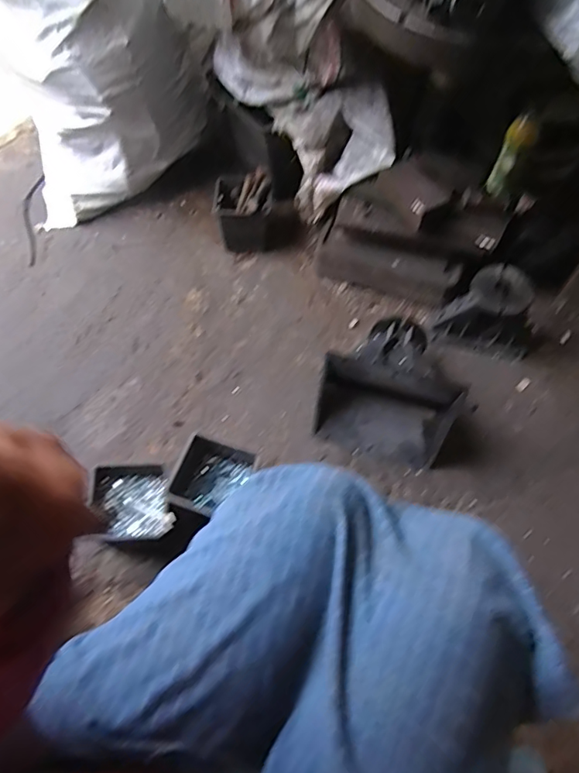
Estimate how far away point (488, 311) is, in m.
0.971
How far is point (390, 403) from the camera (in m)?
0.859
